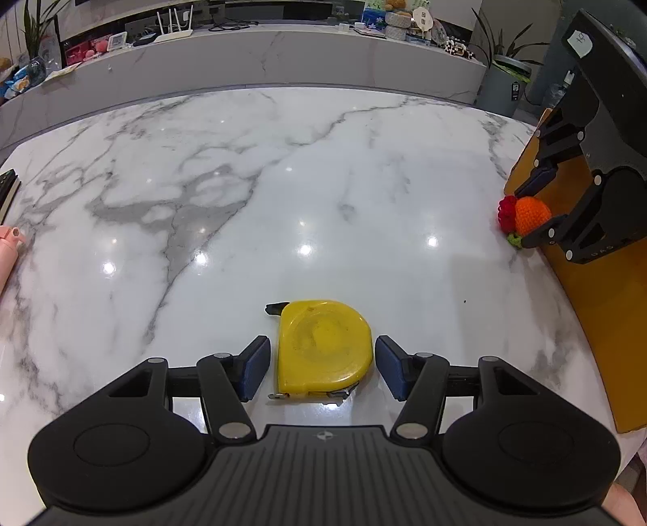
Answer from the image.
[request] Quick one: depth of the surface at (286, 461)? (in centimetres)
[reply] About 5.0 centimetres
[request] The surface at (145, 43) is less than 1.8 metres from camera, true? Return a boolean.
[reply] True
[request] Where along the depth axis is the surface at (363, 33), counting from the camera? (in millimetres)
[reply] About 1214 millimetres
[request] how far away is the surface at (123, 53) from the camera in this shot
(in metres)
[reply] About 0.950 metres
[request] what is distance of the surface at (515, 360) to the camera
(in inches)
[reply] About 6.9 inches
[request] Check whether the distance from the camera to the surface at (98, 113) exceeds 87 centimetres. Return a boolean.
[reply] True
